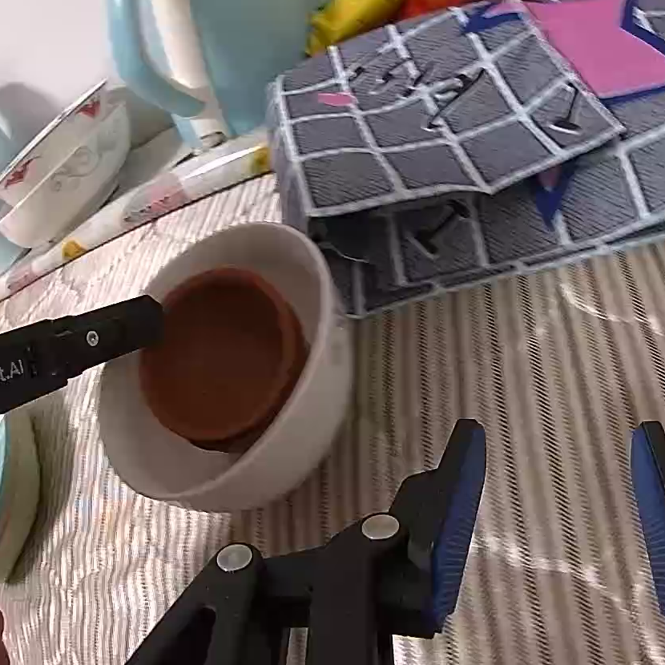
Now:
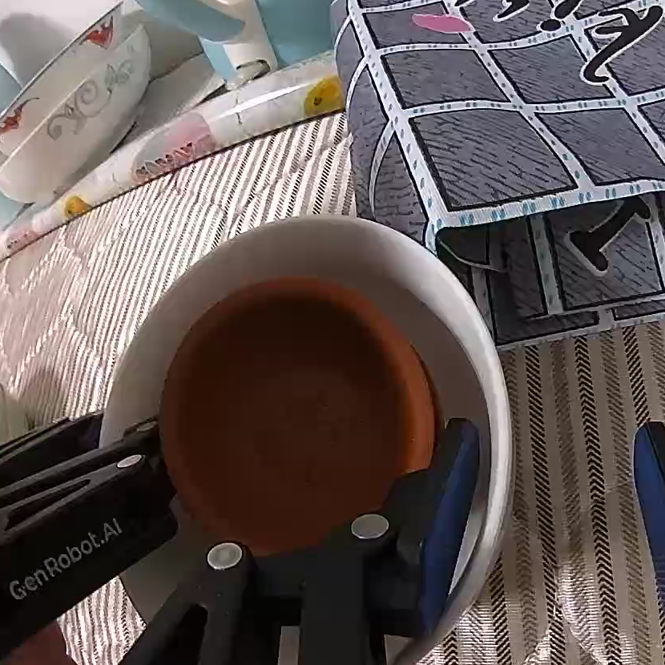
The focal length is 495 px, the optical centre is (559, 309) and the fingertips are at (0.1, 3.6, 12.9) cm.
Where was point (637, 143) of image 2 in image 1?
[449, 163]
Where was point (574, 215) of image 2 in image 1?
[414, 217]
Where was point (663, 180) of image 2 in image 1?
[460, 184]
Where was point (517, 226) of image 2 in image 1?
[375, 228]
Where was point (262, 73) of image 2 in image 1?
[220, 142]
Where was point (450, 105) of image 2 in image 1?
[328, 151]
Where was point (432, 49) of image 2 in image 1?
[326, 117]
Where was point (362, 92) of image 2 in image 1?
[280, 150]
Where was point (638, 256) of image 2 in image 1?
[460, 243]
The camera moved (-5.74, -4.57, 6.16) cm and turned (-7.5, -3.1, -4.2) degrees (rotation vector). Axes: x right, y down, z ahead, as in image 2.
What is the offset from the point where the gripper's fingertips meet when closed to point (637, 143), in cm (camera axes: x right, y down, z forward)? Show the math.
Match in image 1: (449, 163)
Lens distortion: small
Corrected for the turn = (449, 163) rotated by (7.5, 3.1, 4.2) degrees = (486, 84)
Shift in x = 486 − 637 = -151 px
Pixels from centre = 486 − 559 = -73 px
Depth = (focal length × move right − pixels from centre × move ahead) ÷ shift = (495 × (-5.74) − (-73) × 6.16) ÷ (-151) = (-2841.3 − (-449.68)) ÷ (-151) = -2391.62 ÷ (-151) = 15.8 cm
Right of the camera ≈ 2.6 cm
Down from the camera ≈ -5.6 cm
From the fingertips = (right, down, depth) − fingertips = (2.6, -5.6, 15.8) − (0.1, 3.6, 12.9) = (2.5, -9.2, 2.9) cm
Between the fingers? no
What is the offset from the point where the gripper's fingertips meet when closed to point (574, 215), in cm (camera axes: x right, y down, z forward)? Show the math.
Match in image 1: (414, 217)
Lens distortion: too large to triangulate
Estimated depth ≈ 16.2 cm
Right of the camera = (x − centre x) × depth ÷ focal length = (574 − 559) × 16.2 ÷ 495 = 0.5 cm
Down from the camera = (y − centre y) × depth ÷ focal length = (215 − 309) × 16.2 ÷ 495 = -3.1 cm
From the fingertips = (right, down, depth) − fingertips = (0.5, -3.1, 16.2) − (0.1, 3.6, 12.9) = (0.4, -6.7, 3.3) cm
Between the fingers? no
